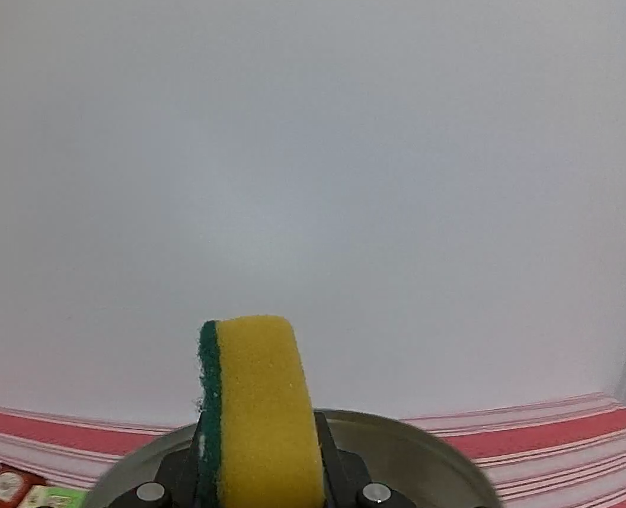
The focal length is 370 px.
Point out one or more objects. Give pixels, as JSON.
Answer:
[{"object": "steel bowl", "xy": [446, 454]}]

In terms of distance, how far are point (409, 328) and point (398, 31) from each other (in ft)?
1.072

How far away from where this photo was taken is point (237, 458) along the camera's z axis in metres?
0.074

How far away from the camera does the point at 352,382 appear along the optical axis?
37.9 centimetres

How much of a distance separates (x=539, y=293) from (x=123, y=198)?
1.601ft

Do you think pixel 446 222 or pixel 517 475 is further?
pixel 446 222

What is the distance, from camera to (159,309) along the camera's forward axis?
1.207 feet

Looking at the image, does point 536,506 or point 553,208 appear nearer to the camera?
point 536,506

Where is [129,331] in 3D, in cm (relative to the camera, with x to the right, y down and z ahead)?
(-20.4, 8.2, 36.8)

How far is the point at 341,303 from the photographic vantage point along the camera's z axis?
1.221ft

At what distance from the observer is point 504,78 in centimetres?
36.1

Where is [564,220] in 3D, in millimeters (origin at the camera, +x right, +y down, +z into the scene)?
(318, -59, 386)

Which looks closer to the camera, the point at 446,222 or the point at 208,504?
the point at 208,504

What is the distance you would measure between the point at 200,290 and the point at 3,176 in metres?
0.303

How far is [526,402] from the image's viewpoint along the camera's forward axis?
40.1 cm

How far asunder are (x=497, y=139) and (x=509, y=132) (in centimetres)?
2.2

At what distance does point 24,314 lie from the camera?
0.356m

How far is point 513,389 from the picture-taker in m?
0.397
